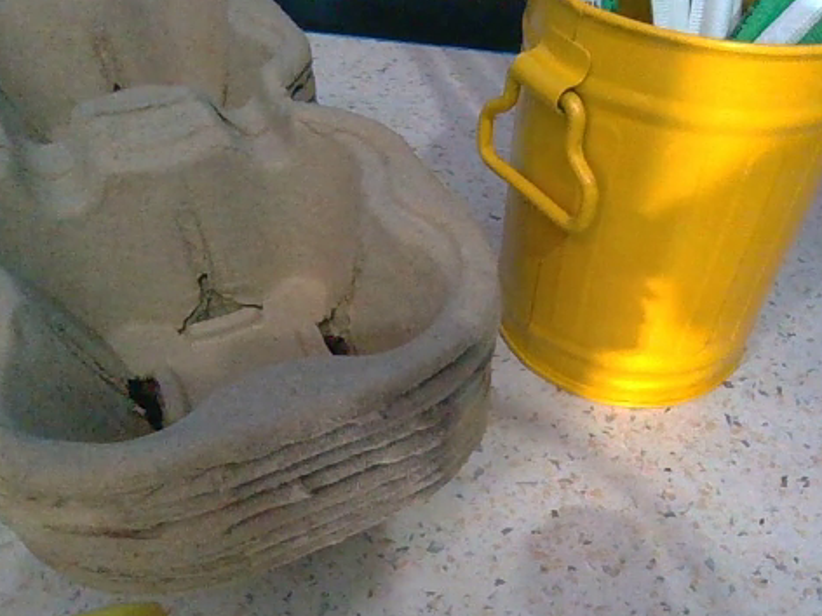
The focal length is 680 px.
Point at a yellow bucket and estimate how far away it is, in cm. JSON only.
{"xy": [673, 152], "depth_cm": 15.3}
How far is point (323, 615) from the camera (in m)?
0.167
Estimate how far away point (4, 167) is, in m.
0.147
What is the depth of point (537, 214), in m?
0.183
